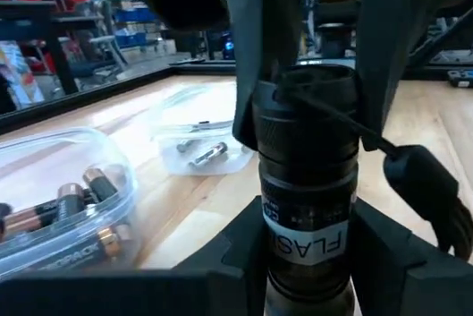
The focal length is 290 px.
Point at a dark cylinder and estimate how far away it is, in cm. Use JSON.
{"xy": [308, 144], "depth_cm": 6.8}
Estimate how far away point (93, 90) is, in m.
0.478
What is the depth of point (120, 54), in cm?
295.5
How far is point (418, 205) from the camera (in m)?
0.068
